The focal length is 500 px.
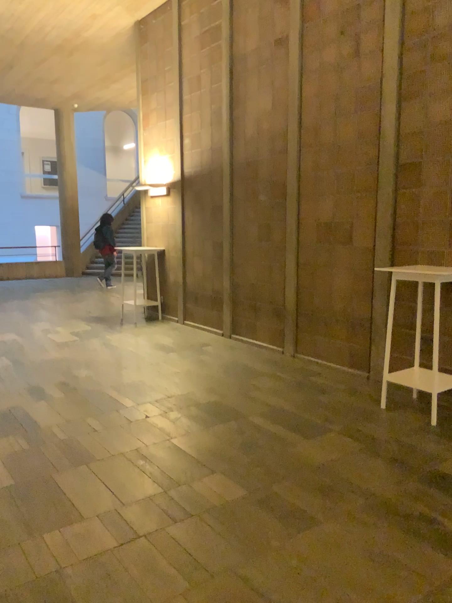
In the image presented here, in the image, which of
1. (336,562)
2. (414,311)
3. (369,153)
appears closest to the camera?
(336,562)

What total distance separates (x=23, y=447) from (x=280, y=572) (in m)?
2.05

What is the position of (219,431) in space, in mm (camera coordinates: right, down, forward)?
(-45, 1012, 3711)

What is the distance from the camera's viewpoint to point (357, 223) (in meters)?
4.89

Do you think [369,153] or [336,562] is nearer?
[336,562]

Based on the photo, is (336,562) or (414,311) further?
(414,311)

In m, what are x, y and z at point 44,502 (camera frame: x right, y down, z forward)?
(-0.99, 1.14, 2.75)

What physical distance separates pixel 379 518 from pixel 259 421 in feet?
4.60

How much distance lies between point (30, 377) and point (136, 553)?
303cm

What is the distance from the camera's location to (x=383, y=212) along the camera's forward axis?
4617 millimetres

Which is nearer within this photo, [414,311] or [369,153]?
[414,311]

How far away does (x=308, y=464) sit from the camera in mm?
3195

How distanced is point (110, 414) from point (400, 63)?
3887mm

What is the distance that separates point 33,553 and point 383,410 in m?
2.83

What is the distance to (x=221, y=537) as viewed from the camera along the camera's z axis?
8.05 feet

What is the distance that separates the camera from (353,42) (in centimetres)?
478

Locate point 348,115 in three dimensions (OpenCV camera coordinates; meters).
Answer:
(1.21, -1.76, 4.90)

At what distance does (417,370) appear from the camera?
4176mm

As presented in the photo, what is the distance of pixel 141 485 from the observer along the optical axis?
2.93 m

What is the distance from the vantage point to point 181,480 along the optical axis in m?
2.99

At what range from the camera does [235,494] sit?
2840mm

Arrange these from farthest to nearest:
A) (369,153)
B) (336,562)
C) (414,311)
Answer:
(369,153) → (414,311) → (336,562)

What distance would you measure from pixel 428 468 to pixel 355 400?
125 centimetres
